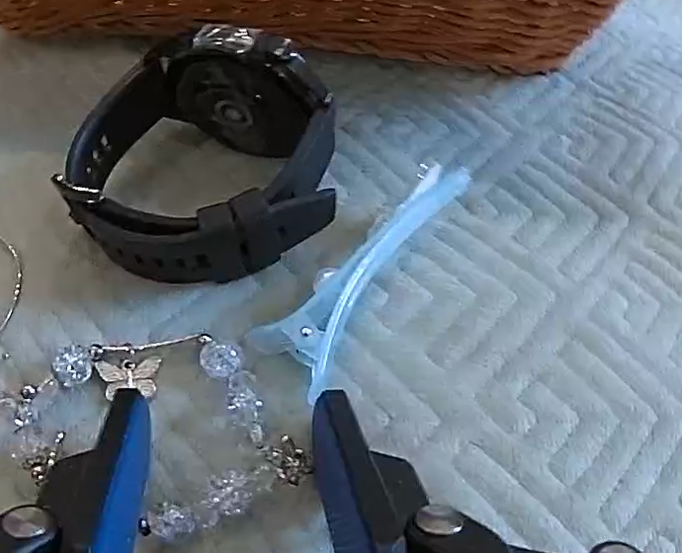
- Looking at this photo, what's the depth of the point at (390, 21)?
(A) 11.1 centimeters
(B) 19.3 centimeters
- B
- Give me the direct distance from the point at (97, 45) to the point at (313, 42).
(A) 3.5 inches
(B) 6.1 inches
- A
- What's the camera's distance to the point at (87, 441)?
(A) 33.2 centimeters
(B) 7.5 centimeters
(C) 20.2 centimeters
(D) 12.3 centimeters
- D
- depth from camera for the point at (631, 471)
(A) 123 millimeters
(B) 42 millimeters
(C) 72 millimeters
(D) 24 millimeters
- A
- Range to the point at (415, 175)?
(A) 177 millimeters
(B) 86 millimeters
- A
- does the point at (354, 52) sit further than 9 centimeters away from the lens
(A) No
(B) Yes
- B
